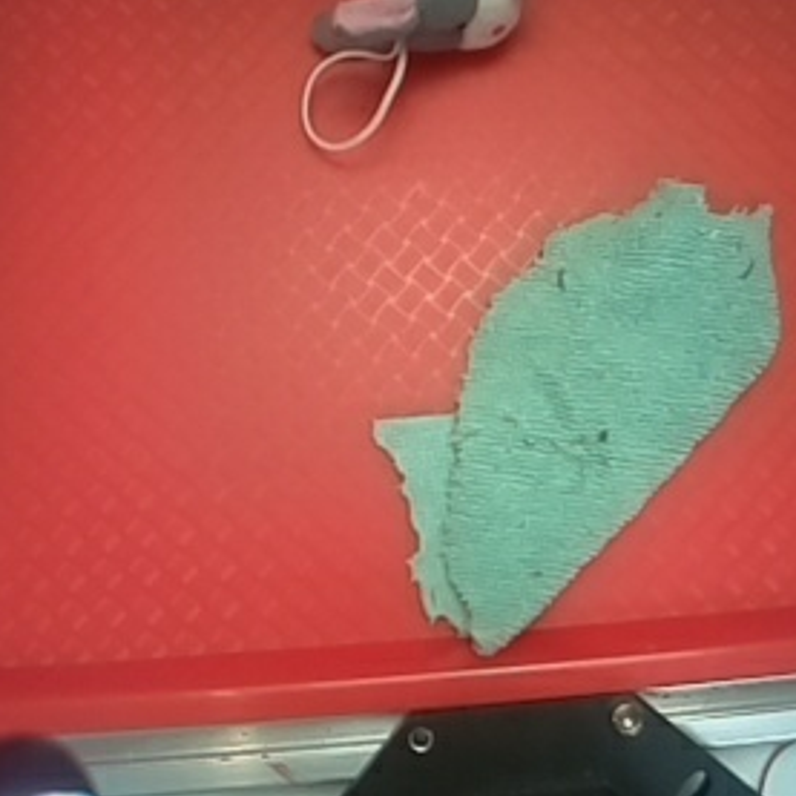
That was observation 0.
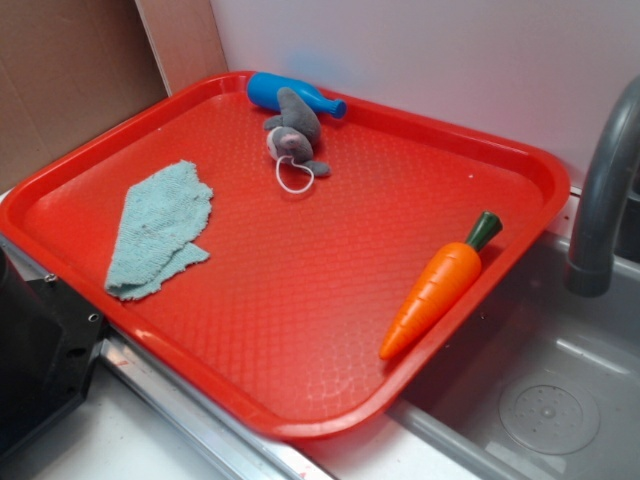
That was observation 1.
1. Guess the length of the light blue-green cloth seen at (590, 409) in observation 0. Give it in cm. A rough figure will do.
15
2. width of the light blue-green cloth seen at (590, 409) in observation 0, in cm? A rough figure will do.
7
